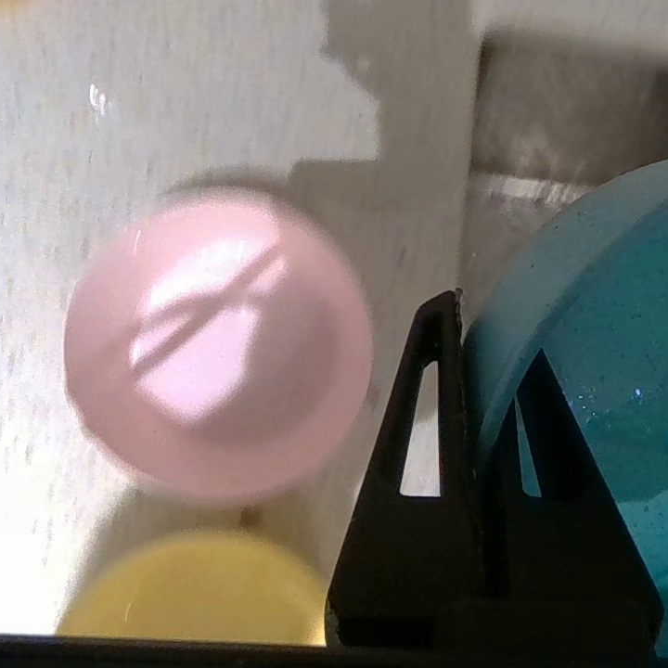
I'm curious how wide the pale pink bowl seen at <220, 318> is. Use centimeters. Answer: 12.3
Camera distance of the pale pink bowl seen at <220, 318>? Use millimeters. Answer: 269
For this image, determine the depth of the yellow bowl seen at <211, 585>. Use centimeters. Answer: 27.6
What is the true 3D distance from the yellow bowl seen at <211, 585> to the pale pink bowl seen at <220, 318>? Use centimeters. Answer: 12.3
